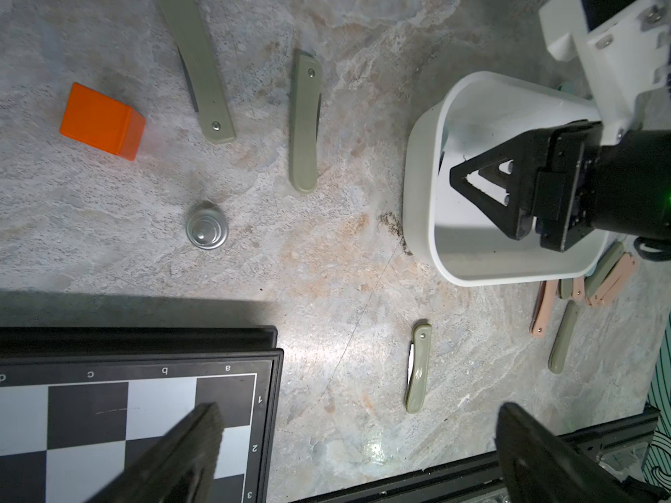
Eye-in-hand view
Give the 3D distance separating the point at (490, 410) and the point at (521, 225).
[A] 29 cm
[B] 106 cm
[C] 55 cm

[A]

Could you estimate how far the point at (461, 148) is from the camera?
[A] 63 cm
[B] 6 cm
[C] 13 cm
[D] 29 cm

[D]

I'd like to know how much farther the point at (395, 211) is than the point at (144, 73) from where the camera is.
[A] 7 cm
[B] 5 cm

[A]

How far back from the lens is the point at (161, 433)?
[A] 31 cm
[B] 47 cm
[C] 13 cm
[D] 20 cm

[D]

